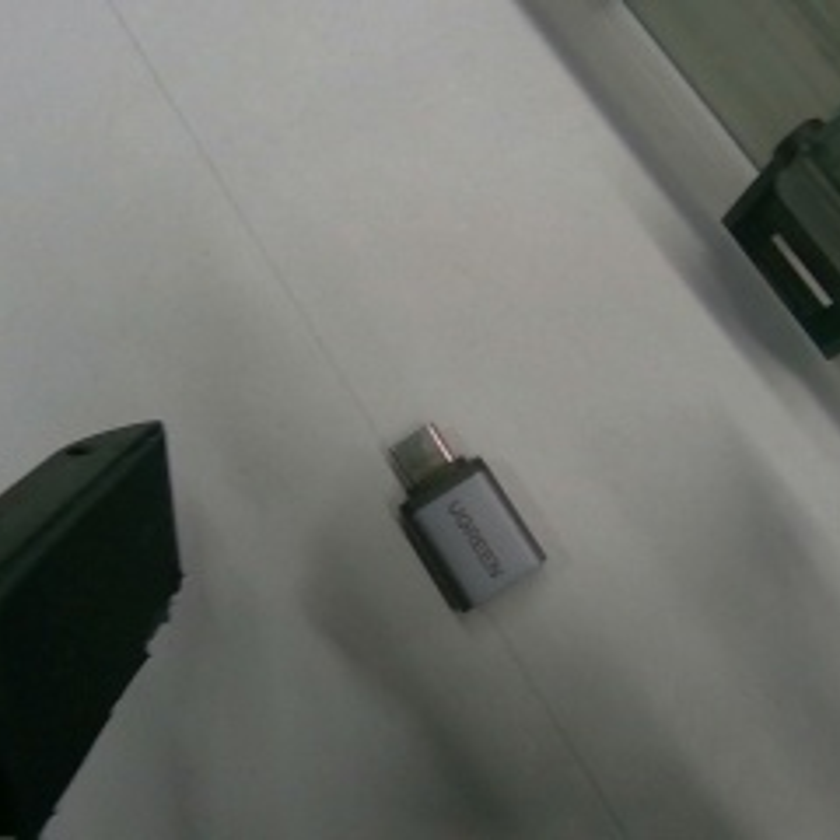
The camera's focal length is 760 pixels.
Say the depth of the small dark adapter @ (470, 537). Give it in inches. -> 4.3 inches from the camera.
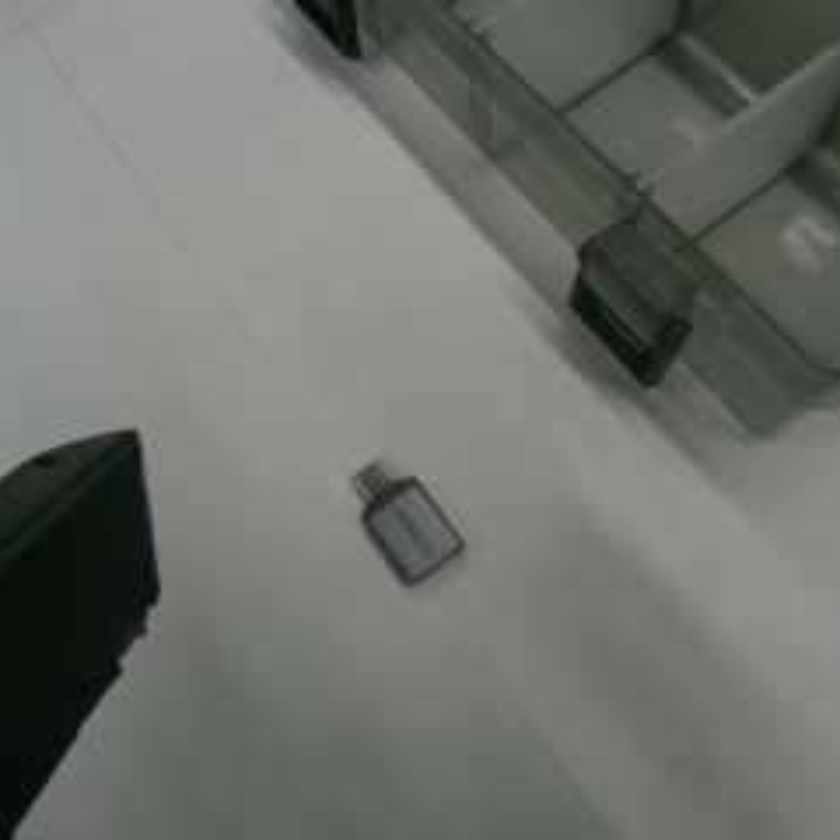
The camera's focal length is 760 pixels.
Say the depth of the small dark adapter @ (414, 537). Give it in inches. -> 6.2 inches from the camera.
